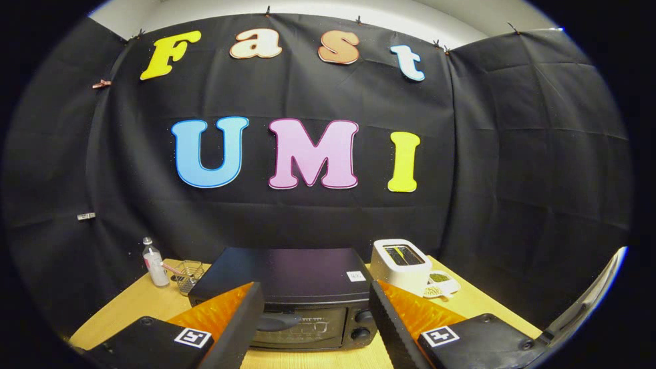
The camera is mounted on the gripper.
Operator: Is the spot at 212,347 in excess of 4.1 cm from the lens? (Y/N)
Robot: Y
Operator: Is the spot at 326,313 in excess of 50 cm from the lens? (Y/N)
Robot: N
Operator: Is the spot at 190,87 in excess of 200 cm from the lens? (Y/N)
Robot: N
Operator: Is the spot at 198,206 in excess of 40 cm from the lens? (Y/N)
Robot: Y
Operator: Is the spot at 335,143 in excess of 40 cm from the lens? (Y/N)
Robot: Y
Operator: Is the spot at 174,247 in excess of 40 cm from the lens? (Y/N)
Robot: Y
